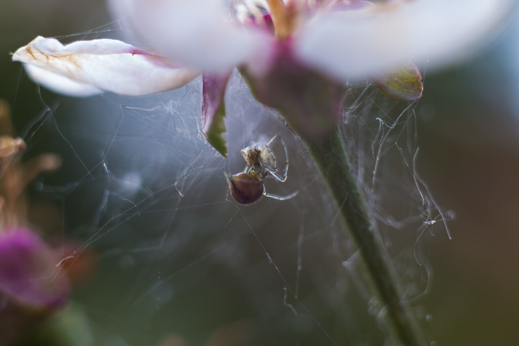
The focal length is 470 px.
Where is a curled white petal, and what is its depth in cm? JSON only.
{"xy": [99, 67], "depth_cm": 2.8}
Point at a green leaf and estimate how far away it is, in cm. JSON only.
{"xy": [214, 110], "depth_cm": 2.7}
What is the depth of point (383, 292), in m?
0.031
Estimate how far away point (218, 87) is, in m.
0.027
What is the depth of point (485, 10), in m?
0.024
